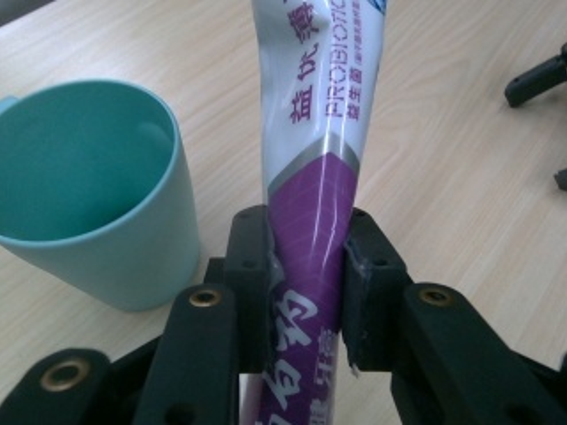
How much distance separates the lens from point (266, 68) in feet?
0.339

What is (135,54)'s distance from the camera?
0.336 metres

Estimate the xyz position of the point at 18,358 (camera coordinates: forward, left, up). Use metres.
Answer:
(0.200, 0.144, -0.080)

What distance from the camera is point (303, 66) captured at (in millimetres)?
95

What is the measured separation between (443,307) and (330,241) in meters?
0.027

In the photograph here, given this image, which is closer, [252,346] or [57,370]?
[57,370]

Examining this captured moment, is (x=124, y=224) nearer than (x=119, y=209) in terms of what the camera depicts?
Yes

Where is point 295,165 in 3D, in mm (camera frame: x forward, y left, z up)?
(92, -3, 11)

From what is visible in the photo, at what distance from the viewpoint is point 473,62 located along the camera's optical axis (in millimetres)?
341

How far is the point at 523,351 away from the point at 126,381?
22.5 cm

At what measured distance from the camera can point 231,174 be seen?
269 millimetres

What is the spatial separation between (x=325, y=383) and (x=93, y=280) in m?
0.114

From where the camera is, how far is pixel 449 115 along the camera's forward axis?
30.6cm

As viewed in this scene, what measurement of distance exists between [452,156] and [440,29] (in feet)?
0.506

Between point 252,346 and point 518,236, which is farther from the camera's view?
point 518,236

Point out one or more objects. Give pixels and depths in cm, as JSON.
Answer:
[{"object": "teal cup", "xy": [77, 190], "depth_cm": 19.7}]

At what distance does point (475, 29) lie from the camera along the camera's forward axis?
366mm

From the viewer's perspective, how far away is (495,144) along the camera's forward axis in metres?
0.294
